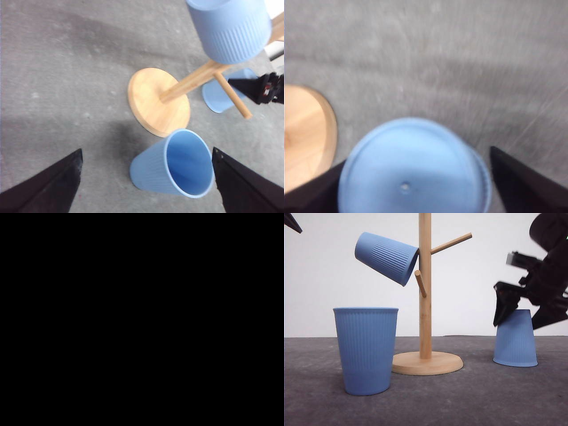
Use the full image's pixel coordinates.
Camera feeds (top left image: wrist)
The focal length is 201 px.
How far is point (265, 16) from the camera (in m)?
0.204
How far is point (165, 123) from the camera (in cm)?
38.7
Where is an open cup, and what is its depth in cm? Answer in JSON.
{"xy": [172, 164], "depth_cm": 33.0}
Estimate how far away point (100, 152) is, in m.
0.307
